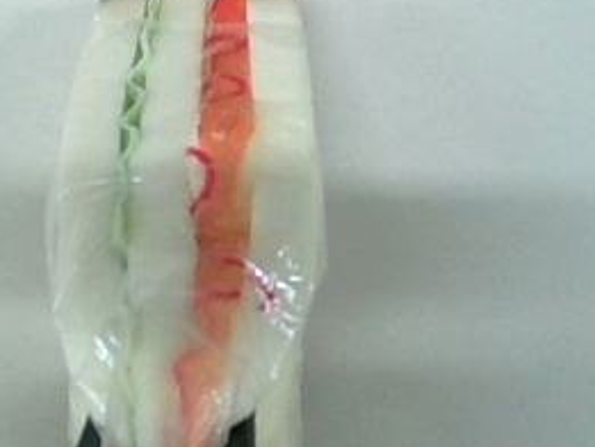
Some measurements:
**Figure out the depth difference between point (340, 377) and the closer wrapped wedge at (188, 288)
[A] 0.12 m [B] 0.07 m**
A

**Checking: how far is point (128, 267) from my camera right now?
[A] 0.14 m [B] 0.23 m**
A

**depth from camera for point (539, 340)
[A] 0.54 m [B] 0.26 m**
B

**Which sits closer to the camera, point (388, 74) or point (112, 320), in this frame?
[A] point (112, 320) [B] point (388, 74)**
A

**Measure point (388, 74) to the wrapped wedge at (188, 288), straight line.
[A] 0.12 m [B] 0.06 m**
A

